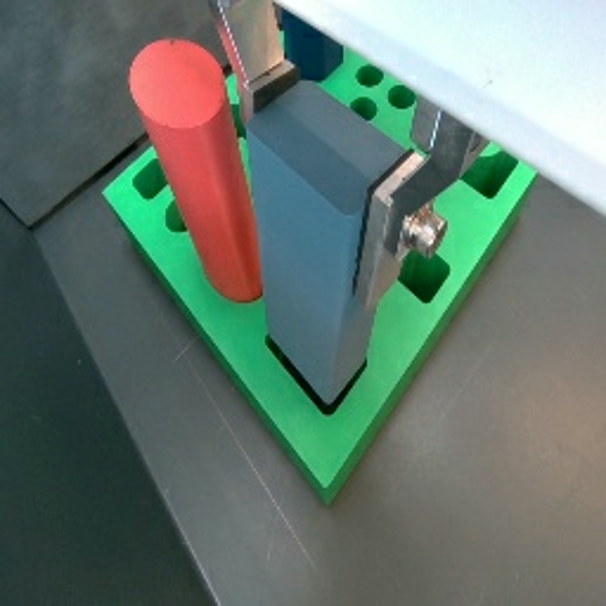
point (x=285, y=415) vs point (x=521, y=211), which is further away
Reply in plain English.
Answer: Looks like point (x=521, y=211).
How far is point (x=486, y=202) from me, looking through this camera? Reply in plain English.
Answer: 241 mm, roughly.
I want to know how far point (x=155, y=102) is from the camera. Reply in plain English.
Answer: Close to 151 mm.
